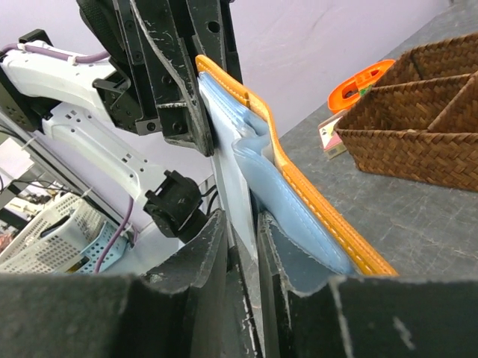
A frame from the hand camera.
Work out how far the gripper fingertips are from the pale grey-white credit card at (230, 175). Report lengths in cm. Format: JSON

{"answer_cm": 1.9}

